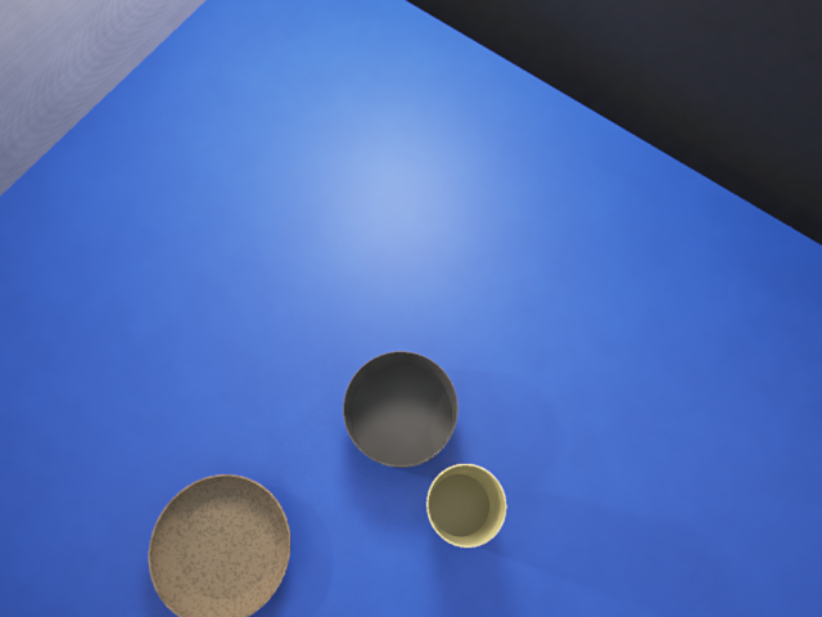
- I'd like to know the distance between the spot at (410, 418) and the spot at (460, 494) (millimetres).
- 93 mm
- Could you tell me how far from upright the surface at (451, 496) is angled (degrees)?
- 90°
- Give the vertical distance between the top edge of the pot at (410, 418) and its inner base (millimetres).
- 49 mm
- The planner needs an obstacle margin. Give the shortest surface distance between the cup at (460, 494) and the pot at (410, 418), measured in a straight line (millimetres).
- 18 mm
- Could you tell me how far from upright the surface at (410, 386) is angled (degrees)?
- 90°
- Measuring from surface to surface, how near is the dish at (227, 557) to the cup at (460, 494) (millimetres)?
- 137 mm
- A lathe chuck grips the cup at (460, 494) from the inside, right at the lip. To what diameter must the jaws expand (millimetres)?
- 67 mm
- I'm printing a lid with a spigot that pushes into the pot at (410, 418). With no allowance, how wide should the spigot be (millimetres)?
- 112 mm
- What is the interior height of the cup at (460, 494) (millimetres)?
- 90 mm
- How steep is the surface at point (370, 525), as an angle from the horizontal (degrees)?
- 0°
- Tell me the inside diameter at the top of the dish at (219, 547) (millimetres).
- 134 mm
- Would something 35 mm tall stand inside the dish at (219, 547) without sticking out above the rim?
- Nope
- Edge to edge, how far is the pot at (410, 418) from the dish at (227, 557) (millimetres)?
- 94 mm
